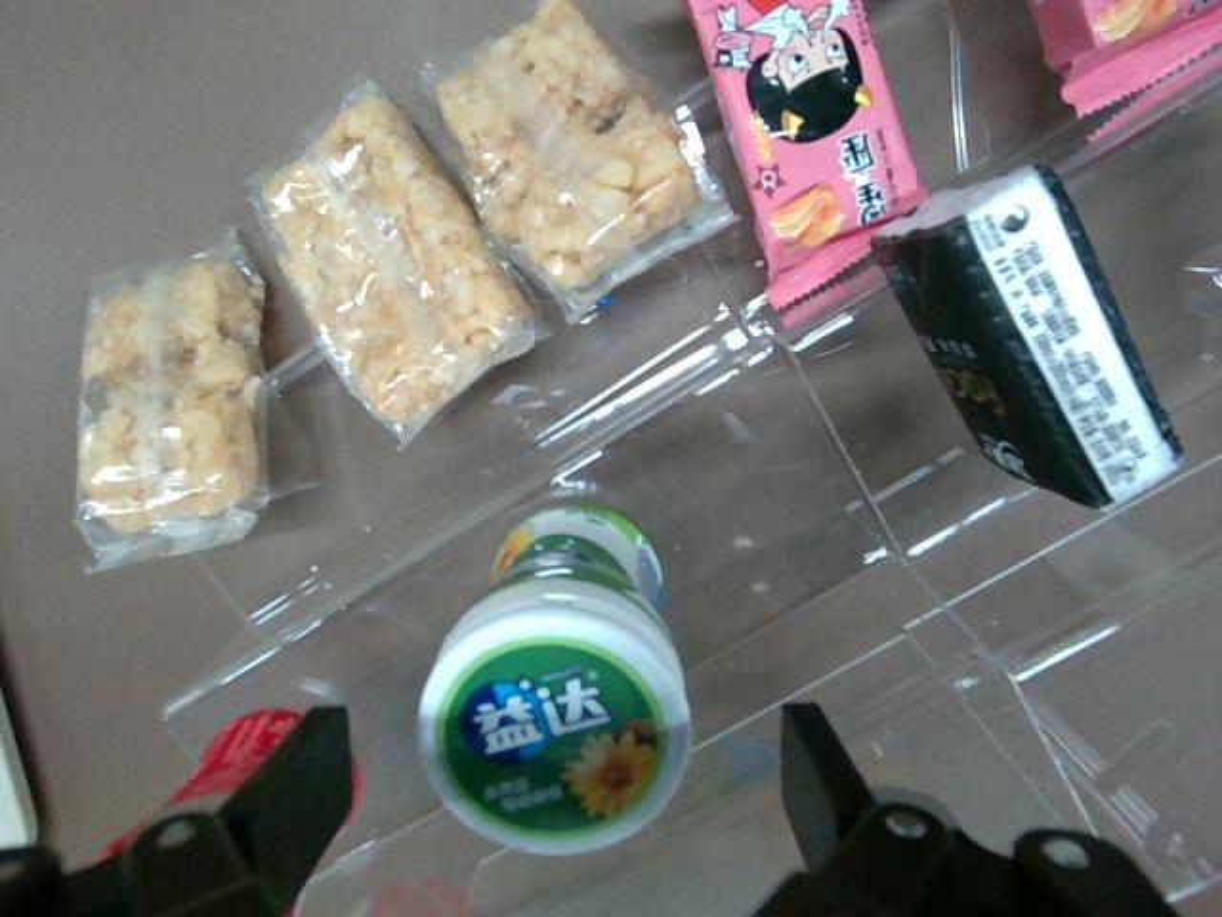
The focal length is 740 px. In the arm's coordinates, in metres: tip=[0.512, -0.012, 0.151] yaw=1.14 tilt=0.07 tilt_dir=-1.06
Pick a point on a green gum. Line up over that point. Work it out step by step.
Green gum: pixel (556, 711)
Spot straight below the gripper: (573, 712)
Gap right in the image ≈ -0.003 m
Gap up in the image ≈ 0.005 m
Image right, in the arm's axes = (cos(yaw), sin(yaw)) = (cos(1.14), sin(1.14)) = (0.418, 0.909)
Image up, in the arm's axes = (-sin(yaw), cos(yaw)) = (-0.909, 0.418)
Move = gap right × image right + gap up × image up = -0.003 × (0.418, 0.909) + 0.005 × (-0.909, 0.418) = (-0.006, -0.001) m
New position = tip + move = (0.512, -0.012) + (-0.006, -0.001) = (0.506, -0.013) m
Distance to move = √((-0.006)² + (-0.001)²) = 0.006 m
Lined up already (within 0.02 m)? 0.006 < 0.02, so yes
